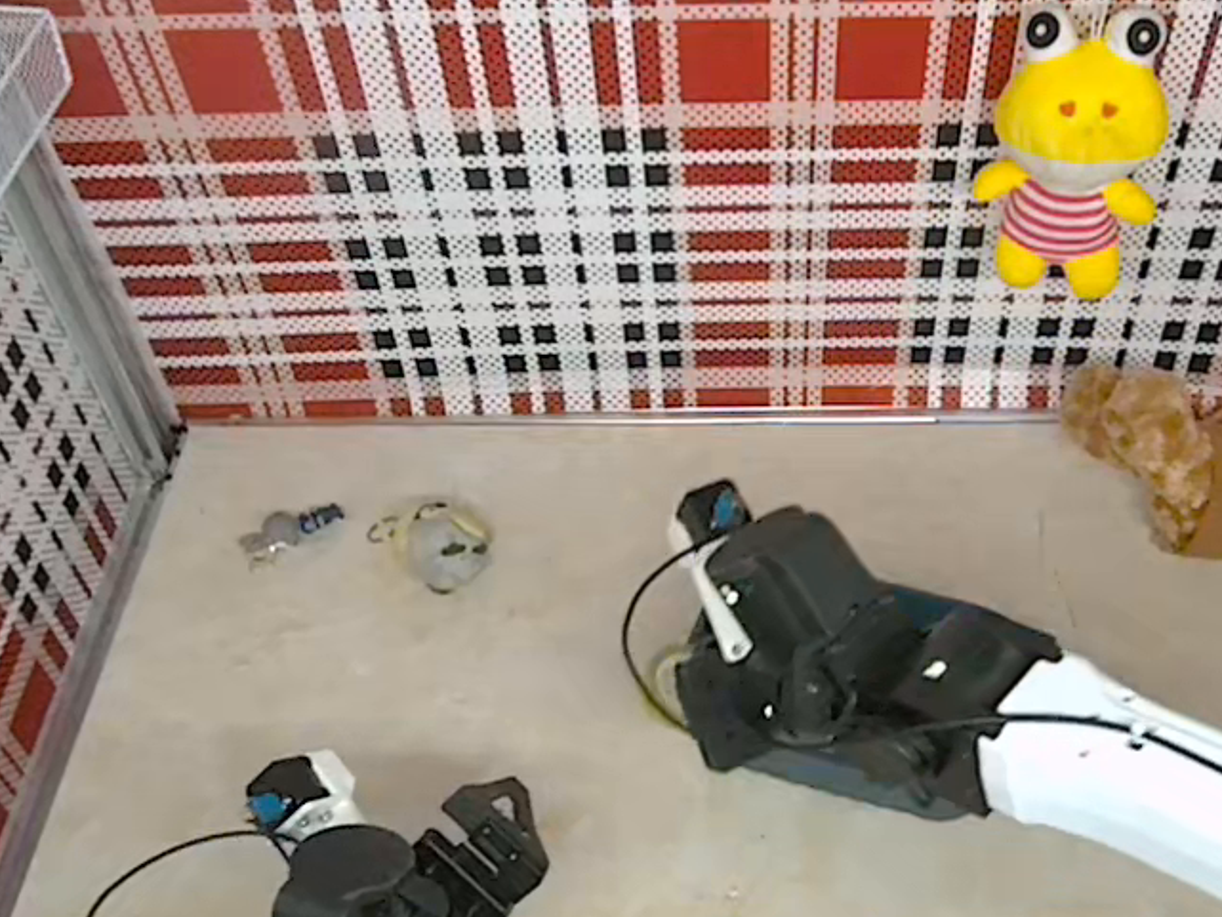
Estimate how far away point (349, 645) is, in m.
1.104
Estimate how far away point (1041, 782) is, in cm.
57.7
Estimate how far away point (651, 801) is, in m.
0.985
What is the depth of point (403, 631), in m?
1.106
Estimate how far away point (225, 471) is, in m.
1.229
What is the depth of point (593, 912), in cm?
94.7
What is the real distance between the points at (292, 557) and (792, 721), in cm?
61.2
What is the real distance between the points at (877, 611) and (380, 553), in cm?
61.6
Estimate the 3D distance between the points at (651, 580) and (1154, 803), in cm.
26.1
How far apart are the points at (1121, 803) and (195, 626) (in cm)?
81.0
